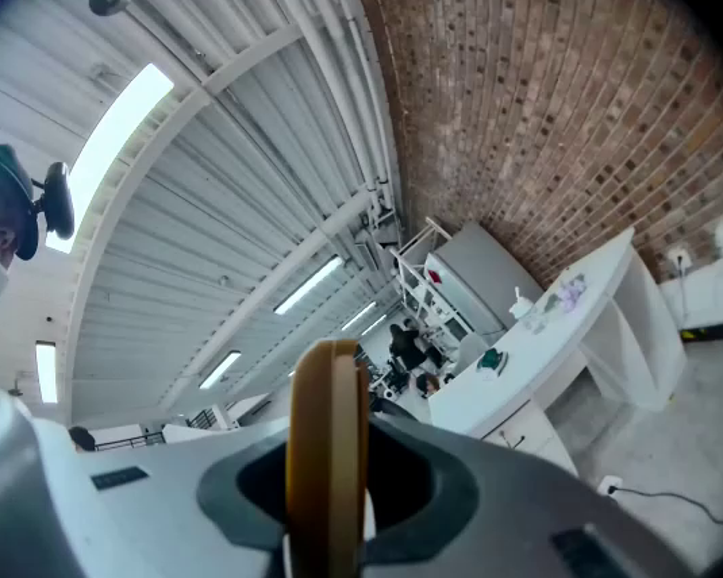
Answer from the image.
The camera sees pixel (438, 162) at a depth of 1.66 m.
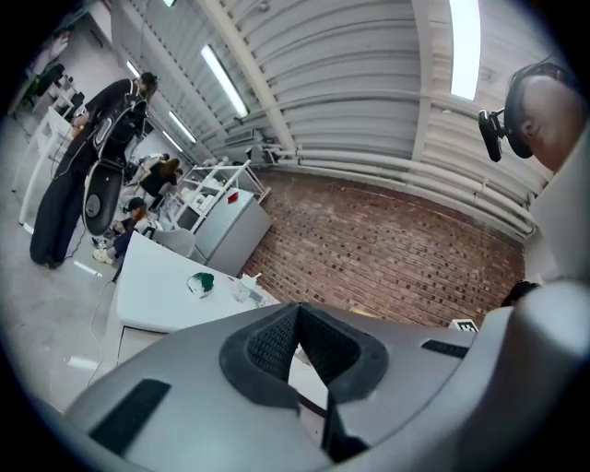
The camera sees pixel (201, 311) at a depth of 0.44 m.
